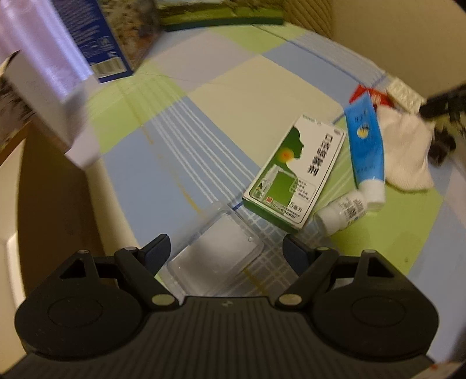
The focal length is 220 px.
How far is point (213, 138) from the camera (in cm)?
24.2
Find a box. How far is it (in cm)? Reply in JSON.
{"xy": [284, 194], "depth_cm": 17.2}
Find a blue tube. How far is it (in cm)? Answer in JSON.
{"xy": [366, 145], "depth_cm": 19.2}
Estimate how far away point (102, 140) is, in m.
0.270
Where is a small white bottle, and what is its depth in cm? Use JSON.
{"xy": [343, 211], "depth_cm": 16.2}
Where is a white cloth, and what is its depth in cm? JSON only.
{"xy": [407, 137], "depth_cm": 16.0}
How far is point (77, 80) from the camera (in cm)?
95.7
